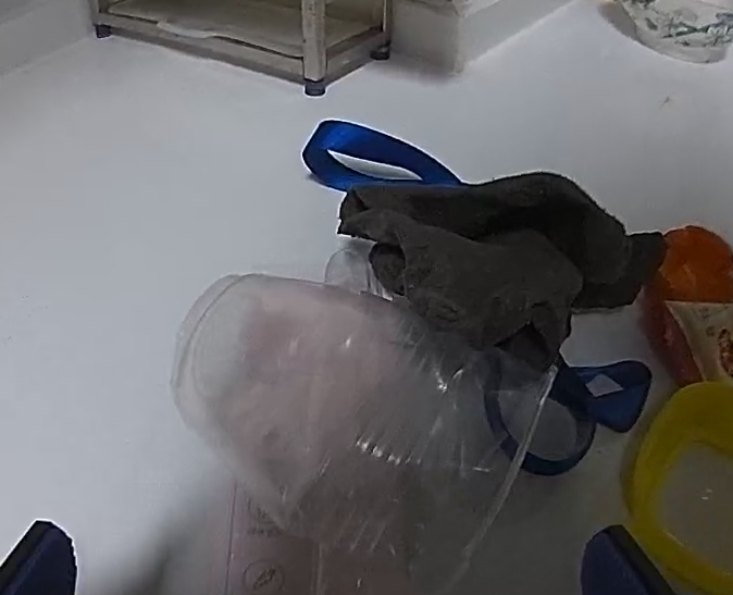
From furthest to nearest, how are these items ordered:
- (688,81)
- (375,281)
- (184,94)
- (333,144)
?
1. (688,81)
2. (184,94)
3. (333,144)
4. (375,281)

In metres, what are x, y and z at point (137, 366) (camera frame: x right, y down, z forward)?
(-0.082, 0.024, 0.228)

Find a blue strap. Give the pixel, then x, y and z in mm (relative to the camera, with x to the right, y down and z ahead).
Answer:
[373, 156], at (3, -62, 290)

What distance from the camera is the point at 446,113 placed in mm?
372

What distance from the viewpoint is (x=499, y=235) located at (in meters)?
0.211

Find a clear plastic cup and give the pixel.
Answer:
(340, 423)

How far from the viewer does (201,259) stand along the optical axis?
272 mm

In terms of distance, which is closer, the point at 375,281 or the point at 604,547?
the point at 604,547

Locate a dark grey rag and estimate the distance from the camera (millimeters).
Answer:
(493,258), 197 millimeters

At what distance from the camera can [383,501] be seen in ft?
0.602

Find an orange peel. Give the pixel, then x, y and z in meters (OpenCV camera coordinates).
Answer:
(694,258), at (0.130, -0.017, 0.241)

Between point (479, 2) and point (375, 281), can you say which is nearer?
point (375, 281)

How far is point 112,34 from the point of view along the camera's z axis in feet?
1.523

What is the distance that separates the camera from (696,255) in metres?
0.242

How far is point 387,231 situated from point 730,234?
0.202m

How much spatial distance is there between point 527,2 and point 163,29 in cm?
27.3

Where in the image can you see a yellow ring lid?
(731, 499)

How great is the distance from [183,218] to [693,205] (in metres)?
0.258

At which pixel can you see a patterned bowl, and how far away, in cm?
[684,9], 43.2 cm

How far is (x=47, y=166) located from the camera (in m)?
0.325

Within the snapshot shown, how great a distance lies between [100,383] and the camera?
22.2 centimetres

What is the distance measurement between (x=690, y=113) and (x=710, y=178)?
0.087 metres

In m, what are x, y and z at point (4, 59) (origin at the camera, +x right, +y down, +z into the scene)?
(-0.257, -0.178, 0.410)
